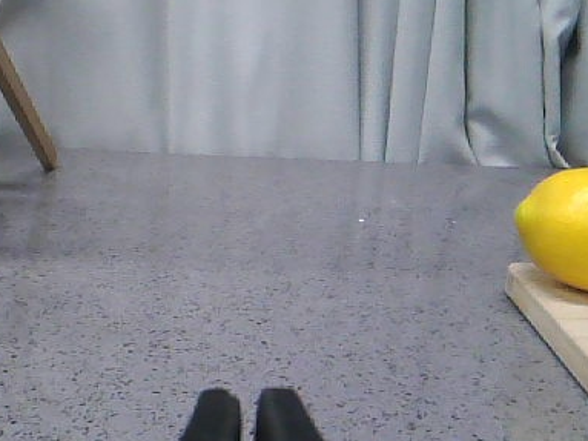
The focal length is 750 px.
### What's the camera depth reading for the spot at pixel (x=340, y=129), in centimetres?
76.9

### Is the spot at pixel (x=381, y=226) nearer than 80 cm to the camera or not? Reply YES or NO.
YES

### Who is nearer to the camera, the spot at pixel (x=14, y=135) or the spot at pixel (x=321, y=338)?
spot at pixel (x=321, y=338)

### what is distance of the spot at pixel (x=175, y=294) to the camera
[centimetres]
43.2

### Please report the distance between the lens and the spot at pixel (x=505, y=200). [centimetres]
65.6

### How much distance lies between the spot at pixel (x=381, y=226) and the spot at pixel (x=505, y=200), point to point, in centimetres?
14.3

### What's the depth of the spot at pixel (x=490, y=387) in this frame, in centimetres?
35.1

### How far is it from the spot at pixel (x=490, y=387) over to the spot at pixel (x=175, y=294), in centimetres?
18.0

